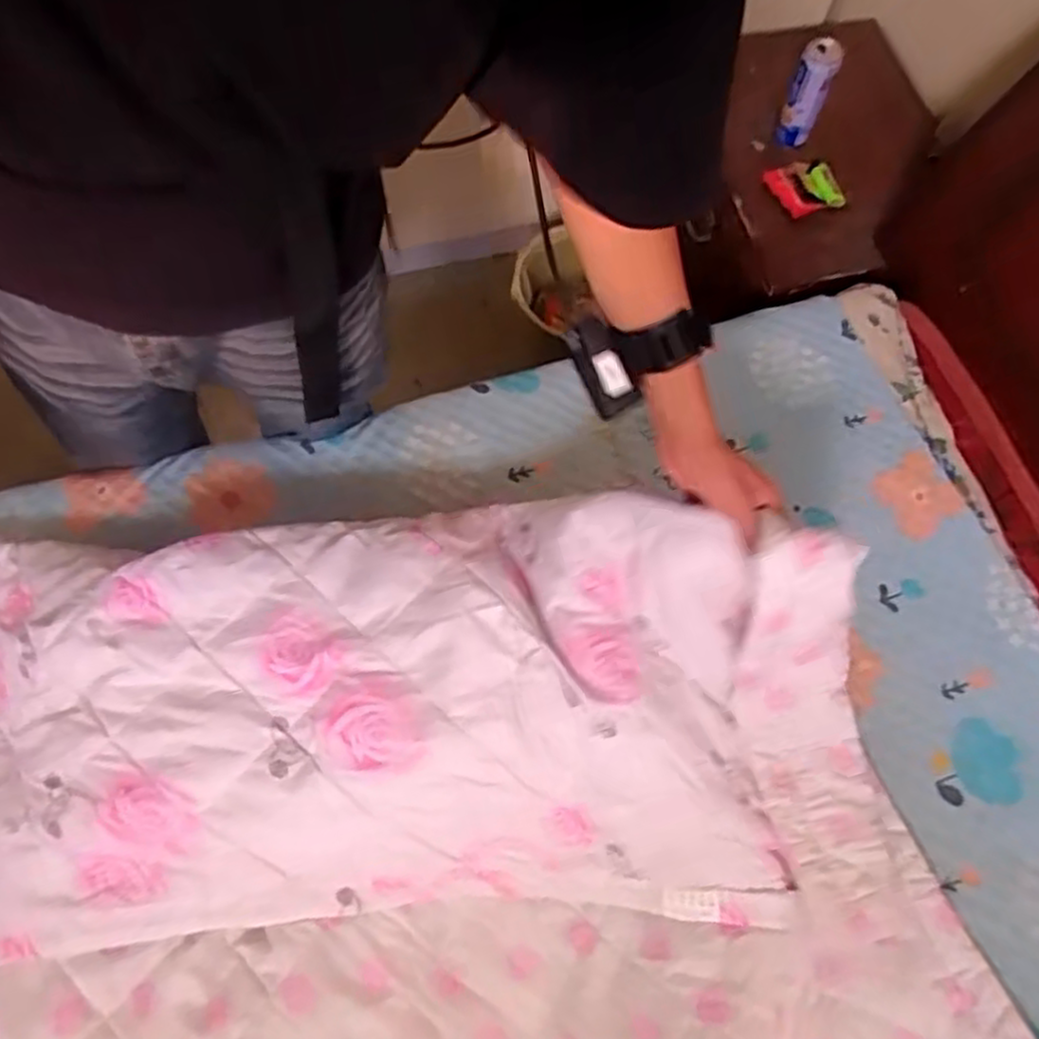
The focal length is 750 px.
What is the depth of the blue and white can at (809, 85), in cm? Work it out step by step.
Edge pixels: (832, 36), (782, 146)
Physical size ≈ 15.7 cm
Apparent size = √((832 − 782)² + (146 − 36)²) = 121 px
Distance from the camera = focal length × physical size / apparent size = 750 × 15.7 / 121 = 97.3 cm
